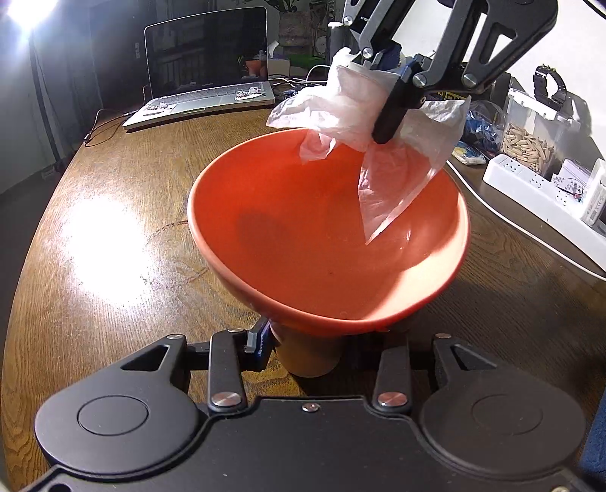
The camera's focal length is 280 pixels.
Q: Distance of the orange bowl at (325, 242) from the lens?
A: 177 millimeters
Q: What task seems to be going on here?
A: Wiping a bowl
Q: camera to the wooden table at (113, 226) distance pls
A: 238 millimeters
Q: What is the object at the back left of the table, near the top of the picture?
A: An open laptop
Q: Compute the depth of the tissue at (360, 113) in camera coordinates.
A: 141 millimeters
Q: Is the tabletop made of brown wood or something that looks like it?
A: Yes, the tabletop has a brown wood-grain look.
